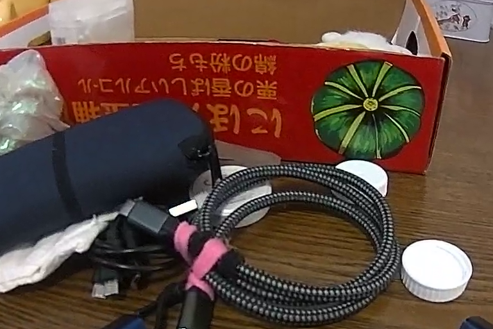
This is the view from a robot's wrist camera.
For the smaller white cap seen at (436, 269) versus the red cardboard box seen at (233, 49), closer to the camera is the smaller white cap.
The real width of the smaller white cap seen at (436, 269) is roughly 3 centimetres.
